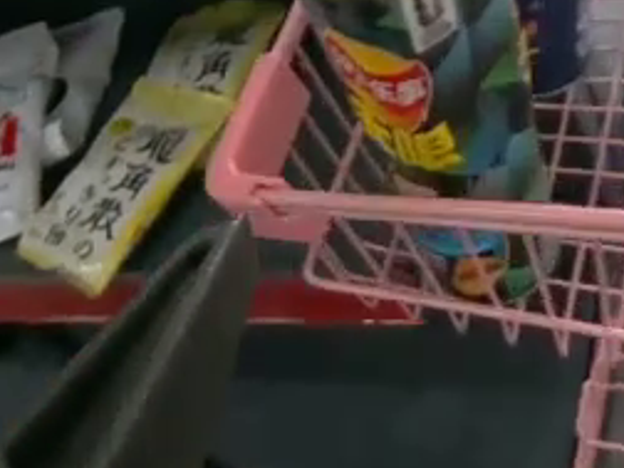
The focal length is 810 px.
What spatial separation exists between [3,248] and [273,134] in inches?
19.15

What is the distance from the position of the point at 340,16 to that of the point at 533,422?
27.93 inches

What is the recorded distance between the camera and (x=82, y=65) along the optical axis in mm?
856

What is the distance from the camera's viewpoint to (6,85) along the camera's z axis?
0.85 metres

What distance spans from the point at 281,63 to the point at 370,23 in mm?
133

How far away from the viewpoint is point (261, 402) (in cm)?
107.7

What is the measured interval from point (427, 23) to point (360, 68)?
0.03 meters

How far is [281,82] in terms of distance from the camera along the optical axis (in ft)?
1.22

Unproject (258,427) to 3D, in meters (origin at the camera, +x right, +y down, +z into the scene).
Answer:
(-0.064, 0.245, 1.059)

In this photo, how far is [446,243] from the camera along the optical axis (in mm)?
343

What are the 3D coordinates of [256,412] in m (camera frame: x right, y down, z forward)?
(-0.067, 0.229, 1.074)

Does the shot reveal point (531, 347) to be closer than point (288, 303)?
No

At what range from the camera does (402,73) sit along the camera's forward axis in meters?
0.26

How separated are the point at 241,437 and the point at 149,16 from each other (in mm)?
515

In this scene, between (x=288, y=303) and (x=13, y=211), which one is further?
(x=13, y=211)

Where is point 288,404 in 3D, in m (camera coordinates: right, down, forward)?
(-0.027, 0.217, 1.052)

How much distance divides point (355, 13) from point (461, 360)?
0.76 meters

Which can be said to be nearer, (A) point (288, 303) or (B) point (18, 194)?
(A) point (288, 303)

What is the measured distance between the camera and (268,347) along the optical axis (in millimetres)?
1115

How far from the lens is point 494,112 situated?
286 millimetres

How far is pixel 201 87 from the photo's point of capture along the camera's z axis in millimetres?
746
